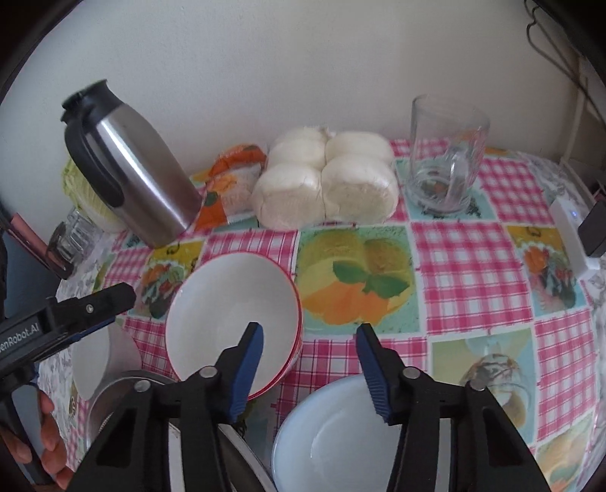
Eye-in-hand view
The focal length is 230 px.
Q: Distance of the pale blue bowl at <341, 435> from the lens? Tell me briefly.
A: It's roughly 12.4 cm from the lens.
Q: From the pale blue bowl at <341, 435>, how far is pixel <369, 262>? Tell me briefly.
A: Roughly 15.3 cm in a straight line.
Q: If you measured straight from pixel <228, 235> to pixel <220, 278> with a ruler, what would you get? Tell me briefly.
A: Roughly 11.3 cm.
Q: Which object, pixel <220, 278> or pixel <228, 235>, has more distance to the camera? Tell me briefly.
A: Probably pixel <228, 235>.
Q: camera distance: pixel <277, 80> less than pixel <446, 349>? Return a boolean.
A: False
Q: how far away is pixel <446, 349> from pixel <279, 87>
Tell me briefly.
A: Somewhere around 41.1 cm.
